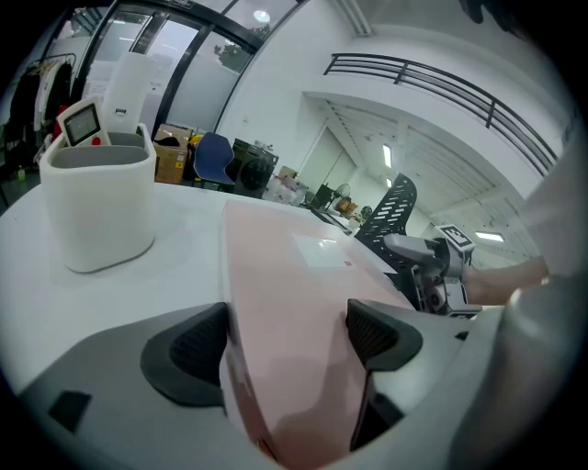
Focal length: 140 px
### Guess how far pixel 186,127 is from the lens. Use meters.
1.657 meters

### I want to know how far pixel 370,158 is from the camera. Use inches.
168.9 inches

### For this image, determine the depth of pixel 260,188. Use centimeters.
222.9 centimeters

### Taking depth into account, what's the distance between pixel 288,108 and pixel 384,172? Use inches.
163.8 inches

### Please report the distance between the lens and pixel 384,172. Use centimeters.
437.0 centimeters

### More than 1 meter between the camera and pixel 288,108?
Yep

